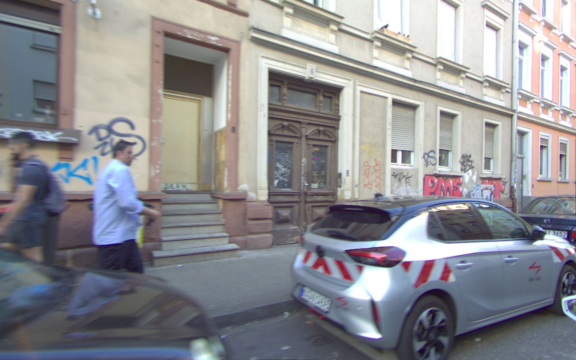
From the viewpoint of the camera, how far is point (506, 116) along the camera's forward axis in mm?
11650

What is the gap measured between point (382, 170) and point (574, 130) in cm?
1436

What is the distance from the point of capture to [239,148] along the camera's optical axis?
5.89 m

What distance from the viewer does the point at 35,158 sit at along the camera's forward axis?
320 cm

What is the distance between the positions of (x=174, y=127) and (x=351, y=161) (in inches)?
165

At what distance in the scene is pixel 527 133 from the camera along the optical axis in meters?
12.6

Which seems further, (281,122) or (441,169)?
(441,169)

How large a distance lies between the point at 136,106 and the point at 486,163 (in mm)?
12137

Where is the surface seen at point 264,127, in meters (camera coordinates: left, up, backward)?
(0.54, 1.11, -6.28)

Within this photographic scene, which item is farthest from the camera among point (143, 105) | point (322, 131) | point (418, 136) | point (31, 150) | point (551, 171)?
point (551, 171)

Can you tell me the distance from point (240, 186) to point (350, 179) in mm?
2945

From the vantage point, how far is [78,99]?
14.8ft

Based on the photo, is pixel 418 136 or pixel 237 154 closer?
pixel 237 154

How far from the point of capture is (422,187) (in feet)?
29.4

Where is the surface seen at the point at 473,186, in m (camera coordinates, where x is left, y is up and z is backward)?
(-6.05, -0.14, -9.76)

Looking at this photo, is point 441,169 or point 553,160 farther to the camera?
point 553,160

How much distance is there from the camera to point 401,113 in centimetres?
867

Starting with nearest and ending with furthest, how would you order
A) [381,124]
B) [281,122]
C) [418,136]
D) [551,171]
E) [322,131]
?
1. [281,122]
2. [322,131]
3. [381,124]
4. [418,136]
5. [551,171]

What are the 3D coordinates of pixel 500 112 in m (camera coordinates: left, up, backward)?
(-8.13, 2.59, -11.40)

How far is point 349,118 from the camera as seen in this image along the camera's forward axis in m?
7.28

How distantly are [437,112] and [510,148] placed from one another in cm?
441

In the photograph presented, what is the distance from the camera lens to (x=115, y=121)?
15.7 ft

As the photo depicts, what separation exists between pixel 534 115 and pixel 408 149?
7.88 m
